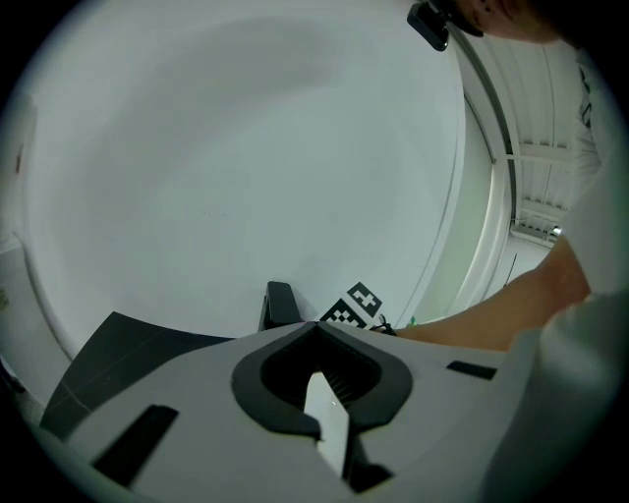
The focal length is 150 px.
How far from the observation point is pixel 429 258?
1.564ft

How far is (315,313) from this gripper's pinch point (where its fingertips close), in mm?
262

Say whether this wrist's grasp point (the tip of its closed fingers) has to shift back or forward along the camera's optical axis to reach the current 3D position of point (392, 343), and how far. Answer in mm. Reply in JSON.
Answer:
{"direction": "back", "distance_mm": 44}

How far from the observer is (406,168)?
314 millimetres

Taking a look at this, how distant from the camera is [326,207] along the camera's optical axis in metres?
0.279

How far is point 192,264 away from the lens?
8.89 inches

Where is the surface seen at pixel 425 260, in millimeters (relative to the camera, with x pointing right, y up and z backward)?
(399, -35, -466)

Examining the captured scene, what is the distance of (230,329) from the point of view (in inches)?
11.55

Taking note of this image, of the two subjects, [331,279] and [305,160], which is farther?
[331,279]

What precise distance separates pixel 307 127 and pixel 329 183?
0.366 ft

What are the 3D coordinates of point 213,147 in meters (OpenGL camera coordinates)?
(-0.163, 0.167, -0.182)

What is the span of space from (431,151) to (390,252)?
34.4 cm

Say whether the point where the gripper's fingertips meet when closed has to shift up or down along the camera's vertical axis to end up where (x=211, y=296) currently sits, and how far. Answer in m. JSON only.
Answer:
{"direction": "down", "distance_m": 0.037}

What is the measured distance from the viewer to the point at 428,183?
1.175ft

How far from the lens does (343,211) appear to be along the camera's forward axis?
0.961ft

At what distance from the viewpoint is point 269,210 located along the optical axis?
0.246 meters

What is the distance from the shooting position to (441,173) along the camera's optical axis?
0.369 meters

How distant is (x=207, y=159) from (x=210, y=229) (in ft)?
0.381

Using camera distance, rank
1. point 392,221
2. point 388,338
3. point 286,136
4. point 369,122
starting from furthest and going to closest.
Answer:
point 392,221 > point 369,122 > point 286,136 > point 388,338

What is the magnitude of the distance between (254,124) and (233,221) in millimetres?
169

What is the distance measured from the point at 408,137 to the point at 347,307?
431 mm

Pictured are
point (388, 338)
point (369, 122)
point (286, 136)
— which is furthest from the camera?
point (369, 122)

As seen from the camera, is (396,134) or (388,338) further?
(396,134)

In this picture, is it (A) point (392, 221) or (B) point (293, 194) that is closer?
(B) point (293, 194)

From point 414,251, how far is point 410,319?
38.5 cm

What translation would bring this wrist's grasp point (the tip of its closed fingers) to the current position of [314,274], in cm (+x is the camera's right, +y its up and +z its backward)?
(-0.8, 0.3, -20.6)

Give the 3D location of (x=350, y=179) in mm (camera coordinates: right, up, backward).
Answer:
(71, 145, -276)
